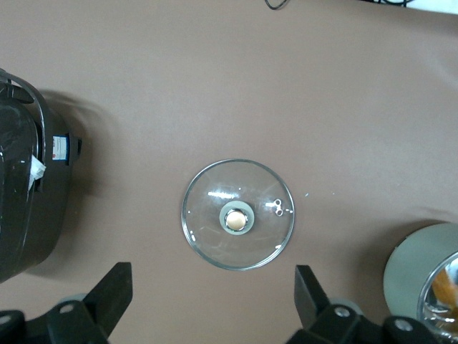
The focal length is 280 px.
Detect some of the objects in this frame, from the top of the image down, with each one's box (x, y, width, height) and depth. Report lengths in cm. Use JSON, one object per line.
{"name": "black plastic appliance", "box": [0, 70, 82, 212], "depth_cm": 46.7}
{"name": "glass pot lid", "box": [182, 159, 113, 111], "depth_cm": 53.5}

